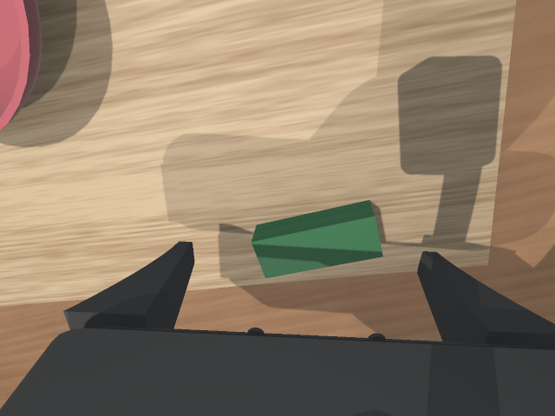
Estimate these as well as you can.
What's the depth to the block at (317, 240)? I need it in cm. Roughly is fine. 16 centimetres
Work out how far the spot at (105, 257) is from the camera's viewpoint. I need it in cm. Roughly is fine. 20 centimetres
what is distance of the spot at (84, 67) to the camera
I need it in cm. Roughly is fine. 15 centimetres
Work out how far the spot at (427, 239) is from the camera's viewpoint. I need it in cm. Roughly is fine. 17 centimetres
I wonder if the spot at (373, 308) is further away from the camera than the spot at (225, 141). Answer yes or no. Yes
